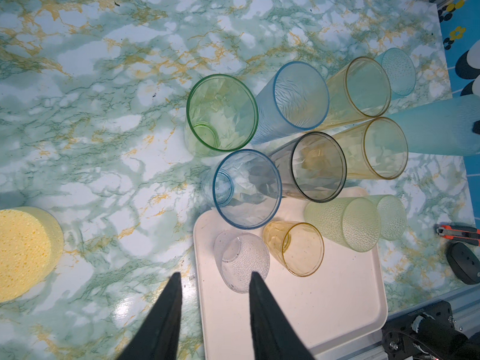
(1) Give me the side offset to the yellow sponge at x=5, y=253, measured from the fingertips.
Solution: 25.4 cm left
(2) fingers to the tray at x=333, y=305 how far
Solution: about 42.7 cm
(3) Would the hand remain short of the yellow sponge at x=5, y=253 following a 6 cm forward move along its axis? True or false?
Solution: true
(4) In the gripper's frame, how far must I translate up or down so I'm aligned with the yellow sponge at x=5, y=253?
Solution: 11.0 cm down
